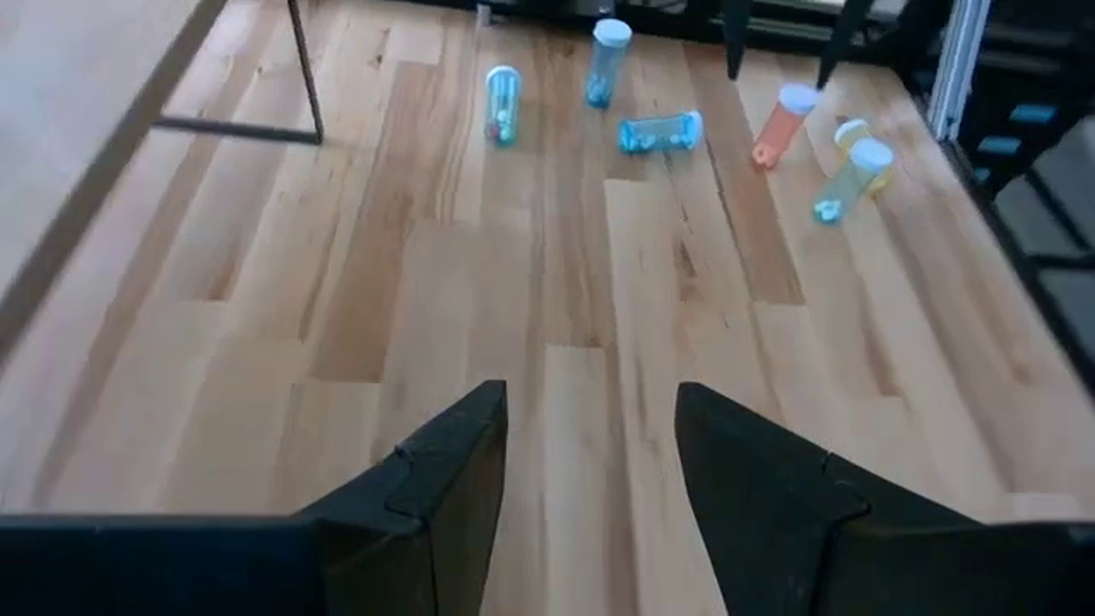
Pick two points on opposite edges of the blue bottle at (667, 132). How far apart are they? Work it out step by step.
True size ≈ 6.6 cm
Opposite edges: (617, 140), (702, 128)
Size in pixels = √((702 − 617)² + (140 − 128)²) = 86 px
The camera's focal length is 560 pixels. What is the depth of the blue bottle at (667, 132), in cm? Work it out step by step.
Depth = focal length × true size ÷ size in pixels = 560 × 6.6 ÷ 86 = 43.0 cm
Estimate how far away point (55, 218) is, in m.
0.153
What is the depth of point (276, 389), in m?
0.283
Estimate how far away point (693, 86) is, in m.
0.486
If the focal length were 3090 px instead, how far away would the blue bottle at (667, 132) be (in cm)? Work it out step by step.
Depth = focal length × true size ÷ size in pixels = 3090 × 6.6 ÷ 86 = 237.1 cm
